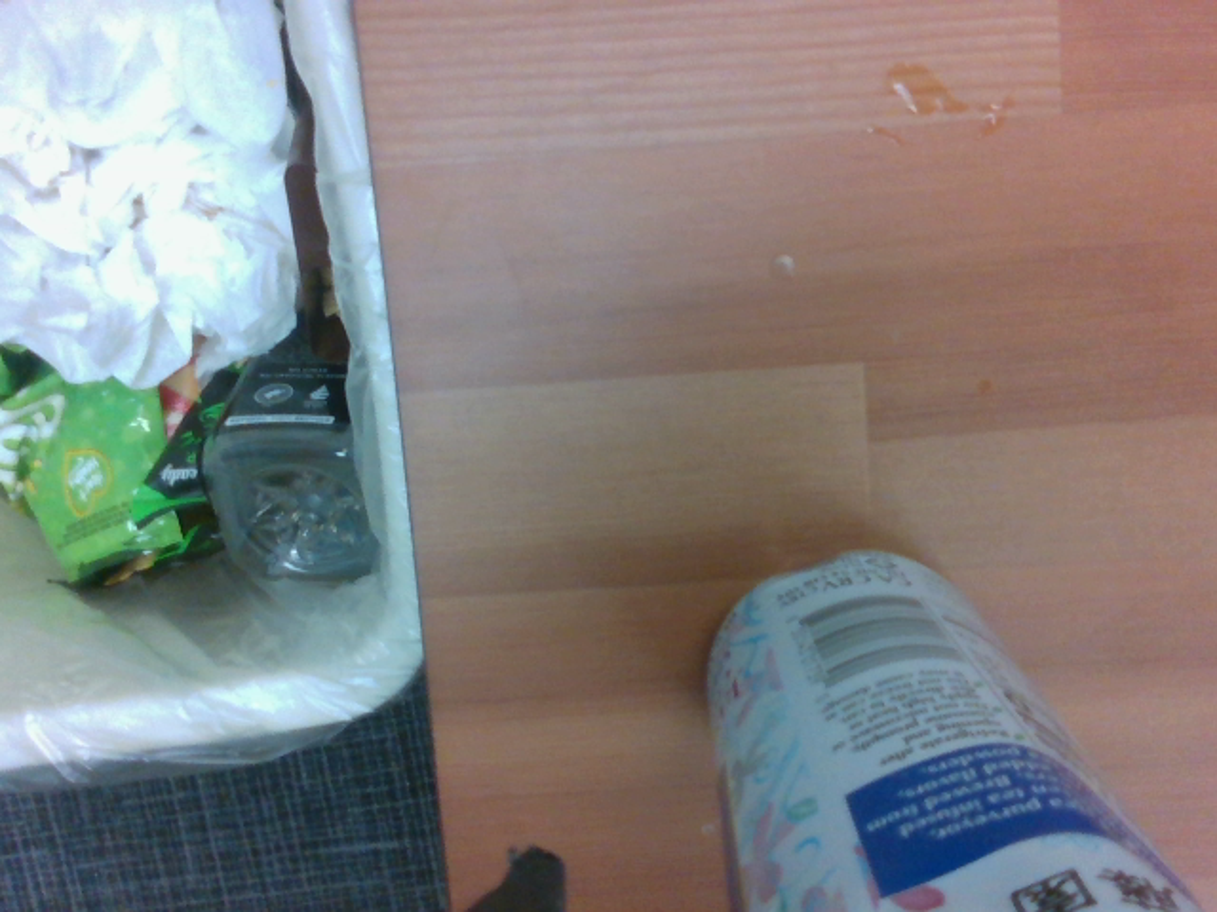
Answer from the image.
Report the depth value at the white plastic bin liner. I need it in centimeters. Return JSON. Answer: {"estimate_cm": 33.8}
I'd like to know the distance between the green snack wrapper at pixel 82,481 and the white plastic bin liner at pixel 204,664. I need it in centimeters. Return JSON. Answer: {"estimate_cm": 10.3}
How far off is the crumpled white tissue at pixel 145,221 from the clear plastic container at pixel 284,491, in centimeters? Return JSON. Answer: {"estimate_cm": 10.5}
